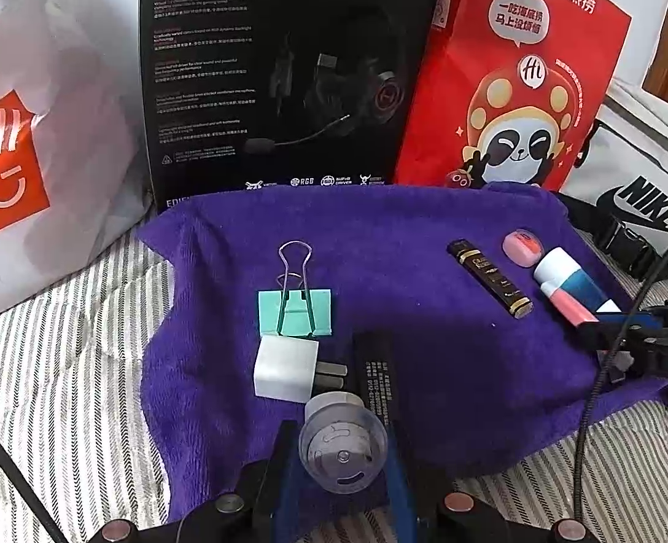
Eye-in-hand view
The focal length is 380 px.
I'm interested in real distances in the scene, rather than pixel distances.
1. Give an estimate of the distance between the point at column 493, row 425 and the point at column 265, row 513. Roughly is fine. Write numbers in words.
six inches
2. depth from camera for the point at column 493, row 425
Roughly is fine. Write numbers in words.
seven inches
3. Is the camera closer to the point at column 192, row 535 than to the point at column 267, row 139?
yes
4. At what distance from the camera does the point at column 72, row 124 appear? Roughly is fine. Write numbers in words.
six inches
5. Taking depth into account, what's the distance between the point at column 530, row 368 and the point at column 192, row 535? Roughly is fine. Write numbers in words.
nine inches
